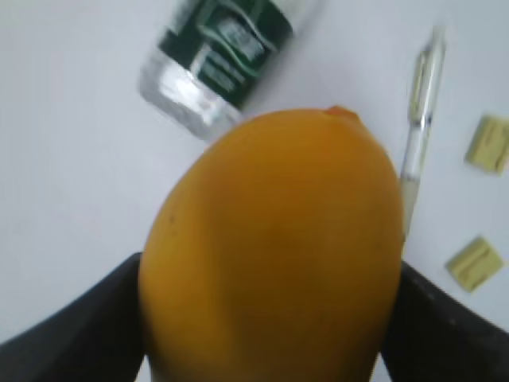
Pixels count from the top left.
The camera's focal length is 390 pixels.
- tool tip to the mango at <274, 247>: 4.6 cm
